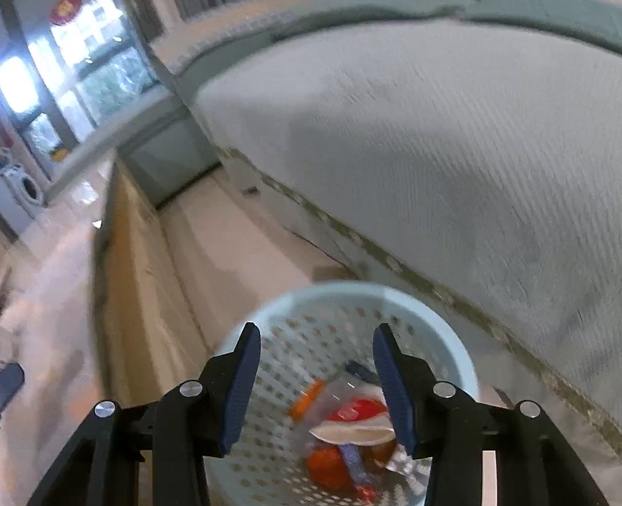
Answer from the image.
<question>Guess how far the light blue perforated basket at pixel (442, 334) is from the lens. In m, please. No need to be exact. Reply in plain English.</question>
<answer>Seen from the camera, the light blue perforated basket at pixel (442, 334) lies at a depth of 0.24 m.</answer>
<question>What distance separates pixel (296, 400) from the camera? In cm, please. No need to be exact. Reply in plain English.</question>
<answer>Seen from the camera, pixel (296, 400) lies at a depth of 39 cm.</answer>
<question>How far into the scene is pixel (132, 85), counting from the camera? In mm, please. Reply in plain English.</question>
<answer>In this image, the depth of pixel (132, 85) is roughly 2025 mm.</answer>
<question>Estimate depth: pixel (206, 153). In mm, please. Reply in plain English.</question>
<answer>From where the picture was taken, pixel (206, 153) is about 1121 mm away.</answer>
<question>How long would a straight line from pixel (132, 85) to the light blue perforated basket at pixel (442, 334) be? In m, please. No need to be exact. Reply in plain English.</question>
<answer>The straight-line distance between pixel (132, 85) and the light blue perforated basket at pixel (442, 334) is 2.93 m.</answer>
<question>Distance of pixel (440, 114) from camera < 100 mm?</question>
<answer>No.</answer>
